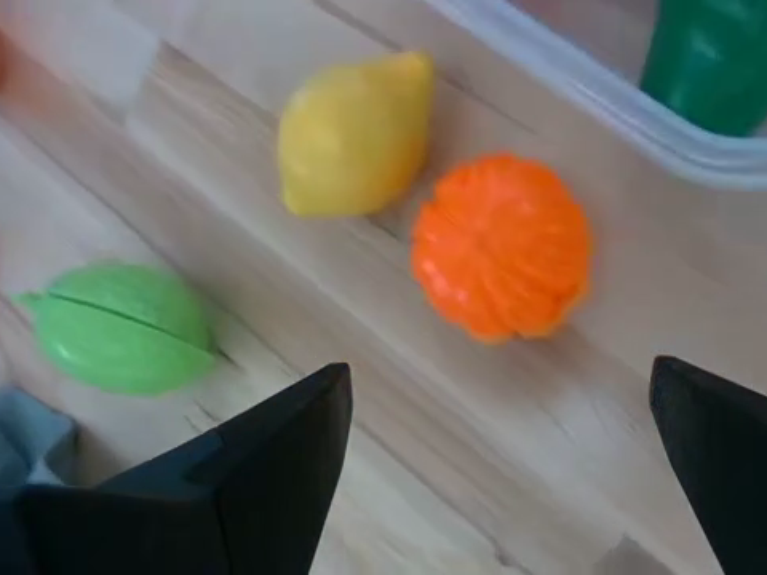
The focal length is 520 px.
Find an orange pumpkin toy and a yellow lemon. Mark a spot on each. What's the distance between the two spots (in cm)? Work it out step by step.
Orange pumpkin toy: pixel (500, 256), depth ≈ 13.4 cm
Yellow lemon: pixel (352, 146), depth ≈ 14.7 cm
Gap across the image ≈ 5.2 cm
Depth gap = 14.7 - 13.4 = 1.3 cm
Total distance = √(gap across the image² + depth gap²) = √(5.2² + 1.3²) = 5.4 cm
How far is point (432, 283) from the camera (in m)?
0.147
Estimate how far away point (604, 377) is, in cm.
16.0
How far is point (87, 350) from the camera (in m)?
0.181
